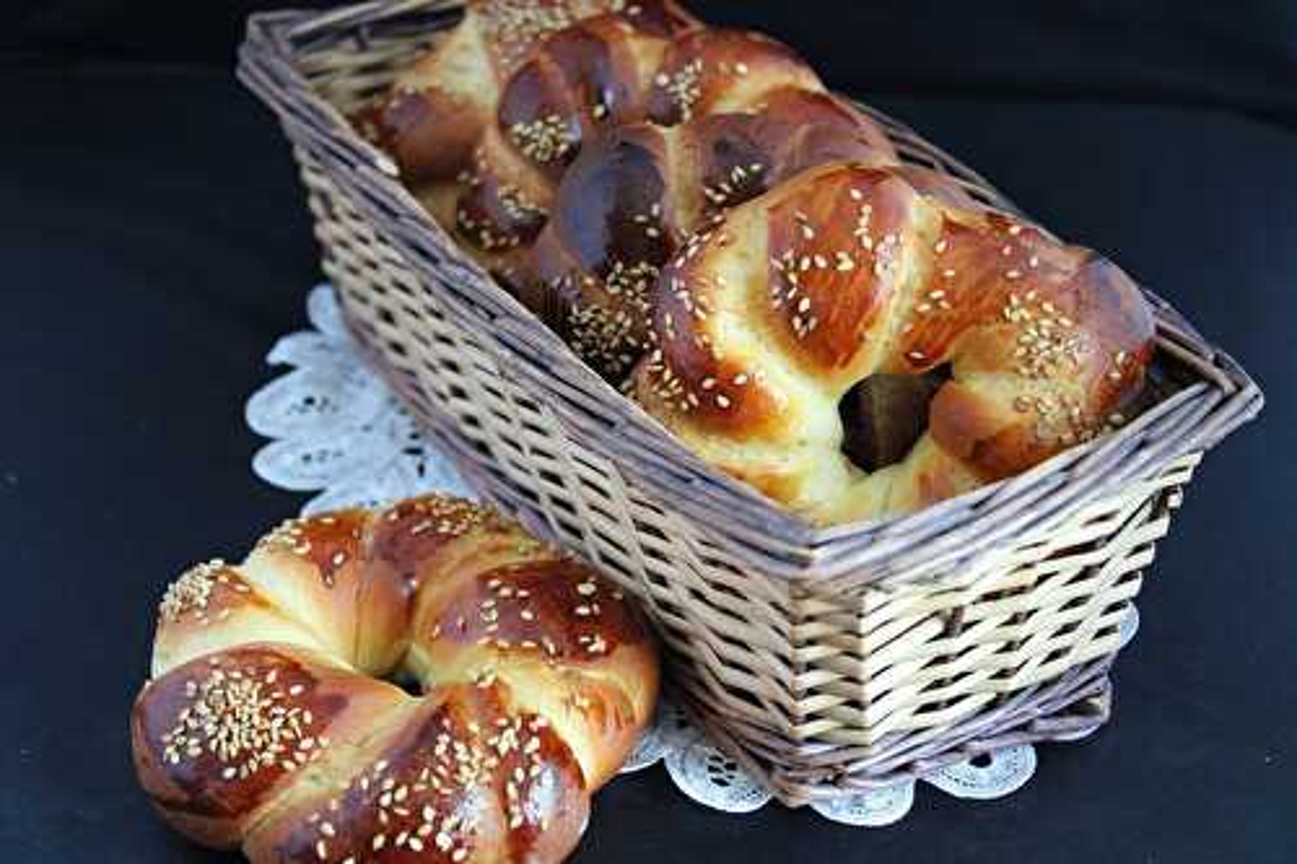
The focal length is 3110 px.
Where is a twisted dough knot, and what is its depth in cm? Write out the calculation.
Pixel: (377, 745)
Opposite edges: (133, 714), (652, 673)
Size in pixels = √((652 - 133)² + (714 - 673)²) = 521 px
Physical size ≈ 10.2 cm
Distance = focal length · physical size / size in pixels = 3110 · 10.2 / 521 = 60.9 cm
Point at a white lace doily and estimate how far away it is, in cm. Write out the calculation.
Pixel: (395, 457)
Opposite edges: (263, 387), (901, 816)
Size in pixels = √((901 - 263)² + (816 - 387)²) = 769 px
Physical size ≈ 18.0 cm
Distance = focal length · physical size / size in pixels = 3110 · 18.0 / 769 = 72.8 cm
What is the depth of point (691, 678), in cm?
64.2
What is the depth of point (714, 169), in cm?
66.2
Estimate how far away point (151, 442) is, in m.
0.733
